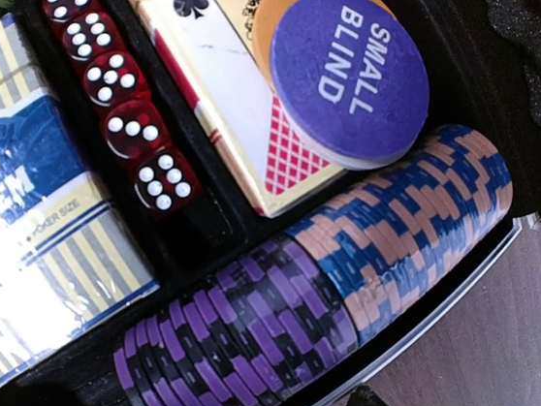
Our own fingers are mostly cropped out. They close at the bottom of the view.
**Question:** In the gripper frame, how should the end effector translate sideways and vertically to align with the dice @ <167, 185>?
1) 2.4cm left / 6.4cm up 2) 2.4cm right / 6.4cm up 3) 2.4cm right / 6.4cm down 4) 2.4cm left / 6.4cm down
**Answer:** 1

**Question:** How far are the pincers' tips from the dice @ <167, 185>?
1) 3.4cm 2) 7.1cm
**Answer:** 2

